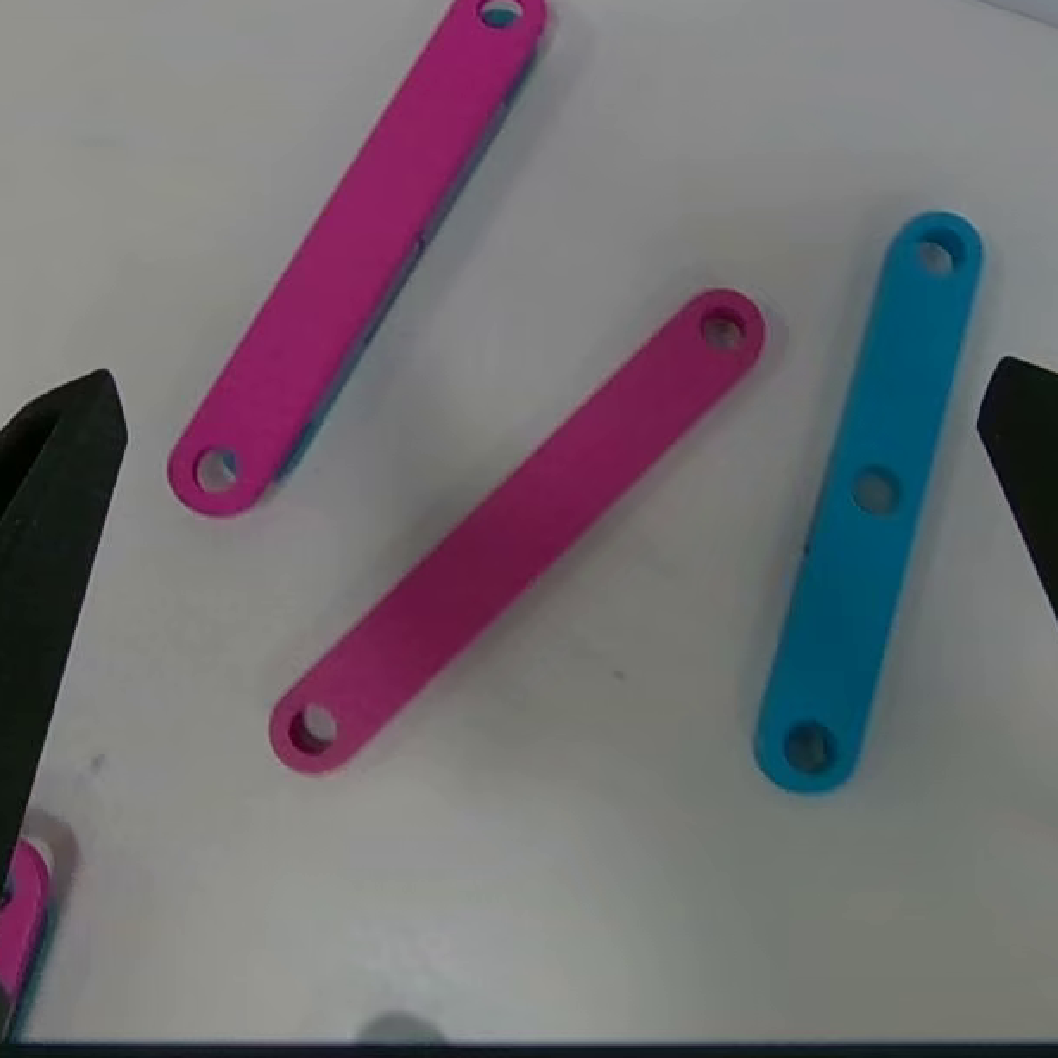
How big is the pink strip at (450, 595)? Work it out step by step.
Actual size ≈ 12.9 cm
Opposite edges: (282, 760), (751, 304)
Apparent size = sqrt((751 - 282)^2 + (760 - 304)^2) = 654 px
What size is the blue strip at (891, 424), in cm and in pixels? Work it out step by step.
Actual size ≈ 11.8 cm
Opposite edges: (793, 791), (948, 213)
Apparent size = sqrt((948 - 793)^2 + (791 - 213)^2) = 598 px
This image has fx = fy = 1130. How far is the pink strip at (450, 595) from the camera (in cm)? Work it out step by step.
Depth = focal length * actual size / apparent size = 1130 * 12.9 / 654 = 22.3 cm
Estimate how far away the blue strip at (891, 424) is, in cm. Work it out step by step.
Depth = focal length * actual size / apparent size = 1130 * 11.8 / 598 = 22.3 cm
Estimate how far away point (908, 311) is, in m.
0.223
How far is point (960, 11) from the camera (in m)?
0.243
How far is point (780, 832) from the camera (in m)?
0.212
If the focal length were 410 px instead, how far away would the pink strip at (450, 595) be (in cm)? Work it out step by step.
Depth = focal length * actual size / apparent size = 410 * 12.9 / 654 = 8.1 cm
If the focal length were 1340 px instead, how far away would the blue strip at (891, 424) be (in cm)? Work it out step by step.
Depth = focal length * actual size / apparent size = 1340 * 11.8 / 598 = 26.4 cm
